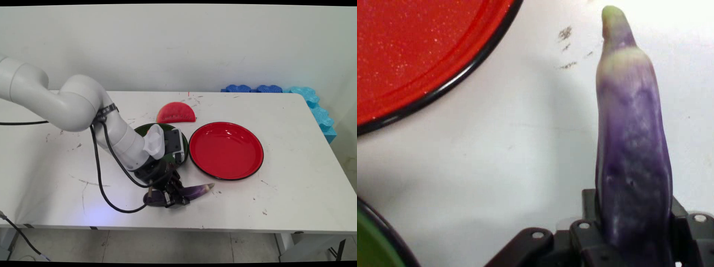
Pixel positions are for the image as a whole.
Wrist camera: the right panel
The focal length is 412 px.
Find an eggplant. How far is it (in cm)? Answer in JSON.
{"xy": [632, 170], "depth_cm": 15.7}
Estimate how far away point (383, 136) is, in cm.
21.4
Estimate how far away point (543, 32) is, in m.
0.236
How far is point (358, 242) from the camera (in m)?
0.187
